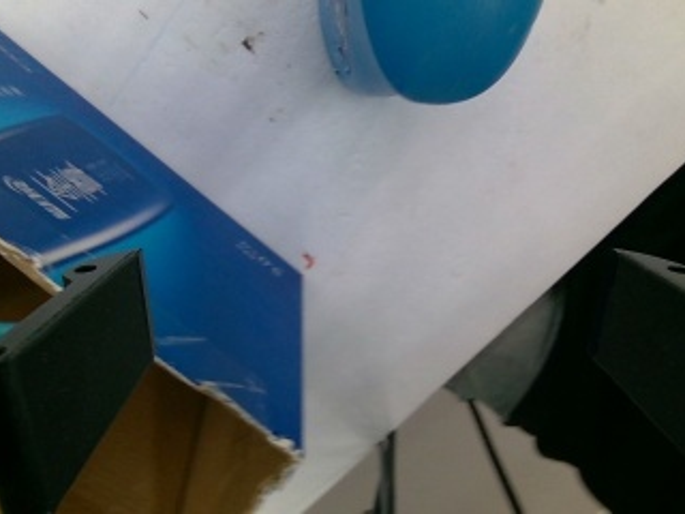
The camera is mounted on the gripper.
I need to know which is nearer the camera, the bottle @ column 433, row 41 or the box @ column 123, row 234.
bottle

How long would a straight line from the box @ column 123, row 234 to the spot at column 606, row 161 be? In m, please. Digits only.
0.293

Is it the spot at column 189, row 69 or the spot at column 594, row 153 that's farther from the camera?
spot at column 594, row 153

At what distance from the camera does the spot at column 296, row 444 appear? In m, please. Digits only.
0.162

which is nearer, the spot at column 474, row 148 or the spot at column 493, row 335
spot at column 474, row 148

